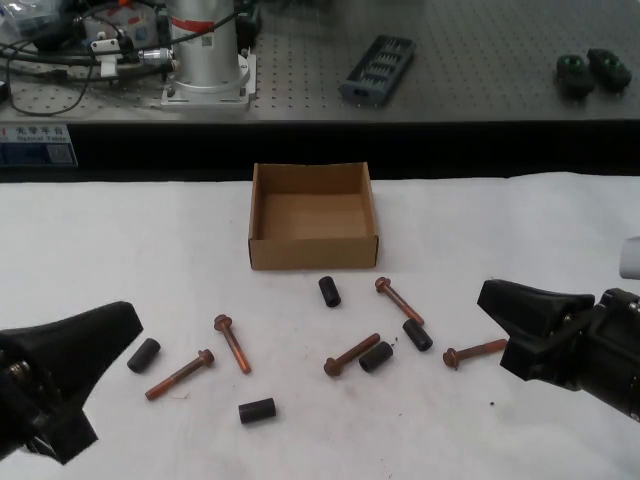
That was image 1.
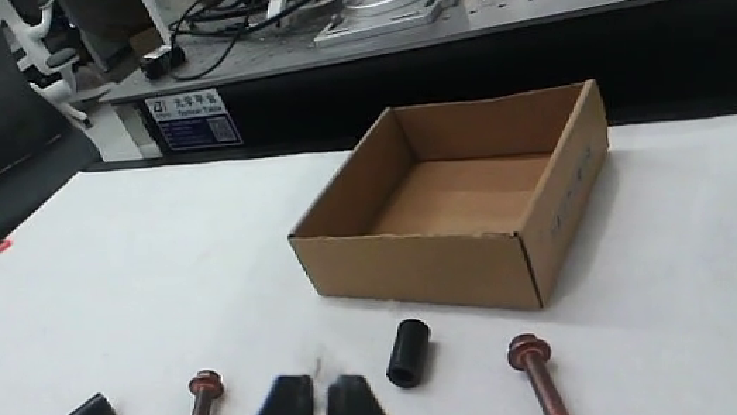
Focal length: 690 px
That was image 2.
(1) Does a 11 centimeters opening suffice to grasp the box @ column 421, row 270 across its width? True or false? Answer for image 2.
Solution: False.
